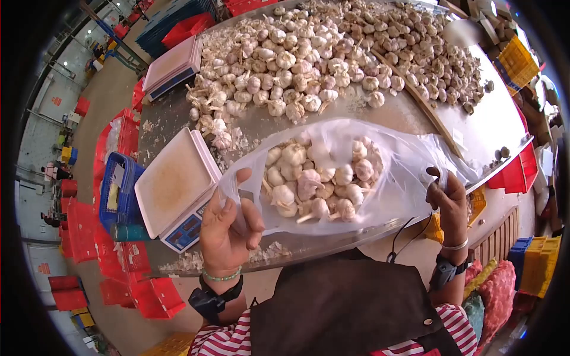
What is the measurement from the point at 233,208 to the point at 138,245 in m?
1.211

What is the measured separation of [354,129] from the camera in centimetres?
31.6

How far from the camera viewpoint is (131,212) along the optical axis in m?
0.502

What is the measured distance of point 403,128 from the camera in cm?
51.4

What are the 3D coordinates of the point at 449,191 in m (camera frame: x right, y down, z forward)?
(0.269, 0.021, 0.223)

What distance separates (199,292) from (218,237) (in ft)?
0.340

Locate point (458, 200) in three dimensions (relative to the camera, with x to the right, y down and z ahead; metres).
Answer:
(0.279, 0.034, 0.206)

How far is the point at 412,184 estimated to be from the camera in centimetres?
33.4

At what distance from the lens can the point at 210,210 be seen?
0.207 meters

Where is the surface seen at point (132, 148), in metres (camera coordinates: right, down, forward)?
(-1.241, -0.242, 0.996)

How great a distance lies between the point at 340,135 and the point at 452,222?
0.258 m

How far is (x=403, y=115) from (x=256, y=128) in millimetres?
515

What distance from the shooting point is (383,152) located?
0.413 m

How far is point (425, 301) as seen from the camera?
0.163 metres

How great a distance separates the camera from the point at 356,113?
0.554 m

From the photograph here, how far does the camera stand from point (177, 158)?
1.561ft

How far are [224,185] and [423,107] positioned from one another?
710 millimetres
